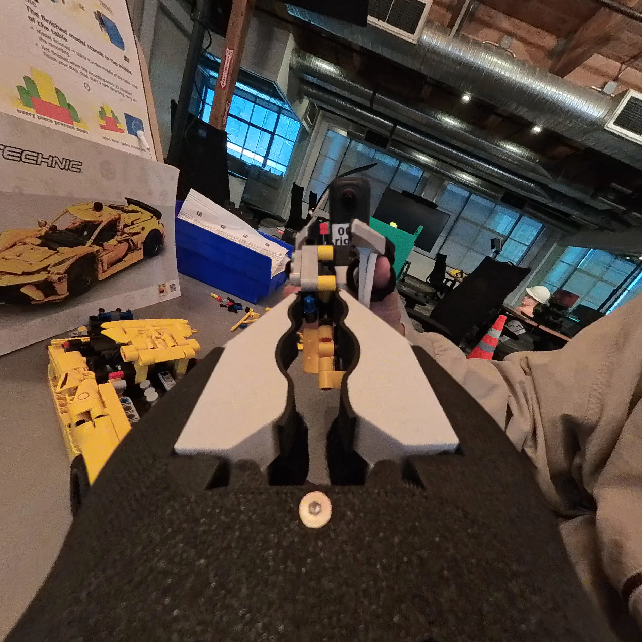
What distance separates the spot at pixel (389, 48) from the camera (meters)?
2.890 m.

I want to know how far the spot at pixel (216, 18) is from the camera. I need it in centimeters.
432.1 cm.

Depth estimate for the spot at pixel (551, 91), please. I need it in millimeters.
2666 mm.

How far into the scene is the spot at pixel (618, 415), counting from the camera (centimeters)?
28.0 cm.

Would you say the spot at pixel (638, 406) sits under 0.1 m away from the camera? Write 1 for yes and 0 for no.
0

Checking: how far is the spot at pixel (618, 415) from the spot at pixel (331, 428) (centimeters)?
29.5 cm.

